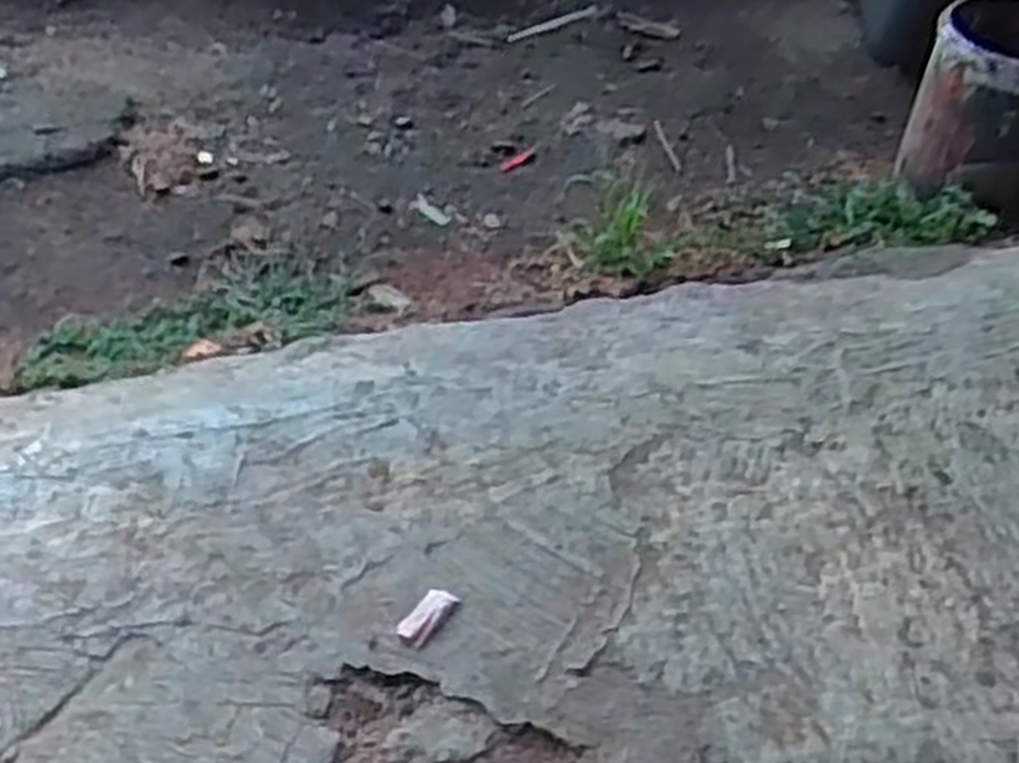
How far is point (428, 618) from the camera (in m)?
0.852
